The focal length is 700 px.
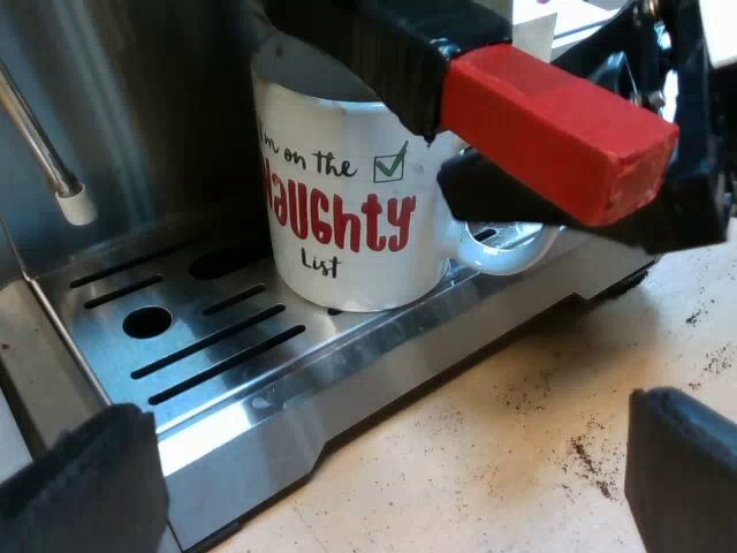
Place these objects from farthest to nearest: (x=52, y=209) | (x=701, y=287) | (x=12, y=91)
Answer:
1. (x=701, y=287)
2. (x=52, y=209)
3. (x=12, y=91)

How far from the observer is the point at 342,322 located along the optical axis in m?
0.288

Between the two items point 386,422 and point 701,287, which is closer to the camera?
point 386,422

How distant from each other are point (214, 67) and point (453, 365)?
17.5 centimetres

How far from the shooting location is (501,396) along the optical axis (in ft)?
1.076

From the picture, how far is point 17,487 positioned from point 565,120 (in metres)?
0.108

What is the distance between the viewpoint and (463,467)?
29.9 centimetres

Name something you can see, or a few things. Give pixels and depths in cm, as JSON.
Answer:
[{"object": "white mug", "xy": [346, 219], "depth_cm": 25.6}, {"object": "steam wand", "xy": [52, 167], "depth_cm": 28.1}]

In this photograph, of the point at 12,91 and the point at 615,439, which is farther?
the point at 615,439

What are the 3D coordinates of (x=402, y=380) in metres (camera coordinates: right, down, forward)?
(0.011, 0.037, 0.298)

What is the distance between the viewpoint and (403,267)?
28.0 centimetres

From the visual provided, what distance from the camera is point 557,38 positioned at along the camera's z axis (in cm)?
59.1

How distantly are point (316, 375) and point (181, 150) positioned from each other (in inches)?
4.94

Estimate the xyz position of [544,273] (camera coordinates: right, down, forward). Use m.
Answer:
(0.079, -0.010, 0.331)

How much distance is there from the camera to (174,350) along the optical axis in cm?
27.3

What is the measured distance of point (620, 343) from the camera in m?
0.357

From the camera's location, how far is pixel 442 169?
0.244 meters

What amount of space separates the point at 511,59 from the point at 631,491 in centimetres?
9.0
